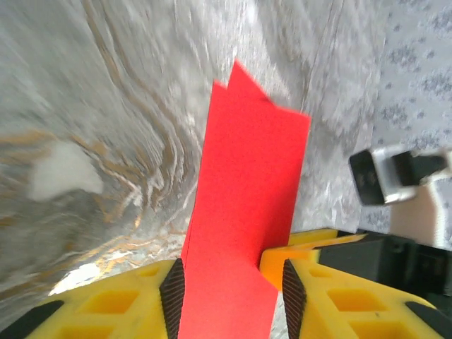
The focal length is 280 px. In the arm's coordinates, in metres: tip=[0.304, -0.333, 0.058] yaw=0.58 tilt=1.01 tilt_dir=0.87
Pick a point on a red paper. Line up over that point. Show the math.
Red paper: at (255, 140)
Where the gripper would land: (148, 242)
Error right in the picture ~ 0.078 m
Error up in the picture ~ 0.036 m
Picture right, in the arm's axes = (cos(yaw), sin(yaw)) = (cos(0.58), sin(0.58)) = (0.836, 0.548)
Picture up, in the arm's axes = (-sin(yaw), cos(yaw)) = (-0.548, 0.836)
Move = error right * picture right + error up * picture up = 0.078 * (0.836, 0.548) + 0.036 * (-0.548, 0.836) = (0.045, 0.073) m
New position = tip + move = (0.304, -0.333) + (0.045, 0.073) = (0.349, -0.260) m
Length of the move = sqrt(0.045**2 + 0.073**2) = 0.086 m
Lined up to begin with (within 0.02 m)? 0.086 >= 0.02, so no
